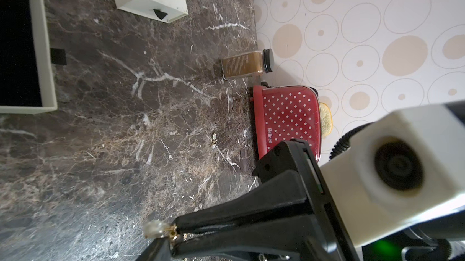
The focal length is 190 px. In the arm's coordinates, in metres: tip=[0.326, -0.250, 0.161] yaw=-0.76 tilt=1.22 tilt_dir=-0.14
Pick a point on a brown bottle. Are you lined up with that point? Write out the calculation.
Brown bottle: pixel (251, 64)
Going straight down, the gripper lands at: (222, 243)
Offset right in the image: about 0.250 m
Offset up in the image: about 0.224 m
Image right, in the arm's axes = (cos(yaw), sin(yaw)) = (cos(-0.76), sin(-0.76)) = (0.725, -0.689)
Image up, in the arm's axes = (-sin(yaw), cos(yaw)) = (0.689, 0.725)
Move = offset right * image right + offset up * image up = 0.250 * (0.725, -0.689) + 0.224 * (0.689, 0.725) = (0.336, -0.010) m
New position = tip + move = (0.326, -0.250) + (0.336, -0.010) = (0.662, -0.260) m
Length of the move = sqrt(0.336^2 + (-0.010)^2) = 0.336 m
Lined up (within 0.02 m)? 0.336 >= 0.02, so no
